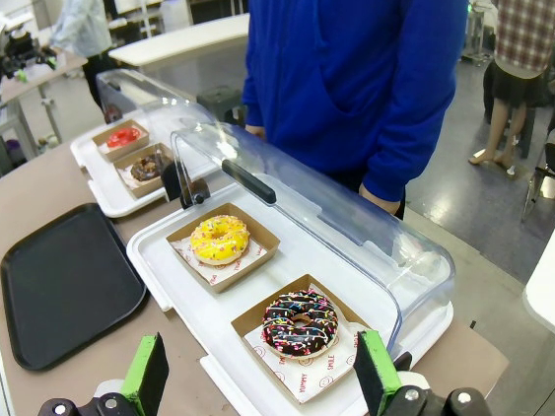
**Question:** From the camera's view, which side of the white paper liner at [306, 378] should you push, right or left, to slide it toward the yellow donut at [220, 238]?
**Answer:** right

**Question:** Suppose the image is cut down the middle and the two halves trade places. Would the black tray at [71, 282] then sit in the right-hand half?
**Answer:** yes

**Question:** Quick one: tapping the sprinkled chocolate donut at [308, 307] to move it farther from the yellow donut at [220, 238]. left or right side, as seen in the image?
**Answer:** left

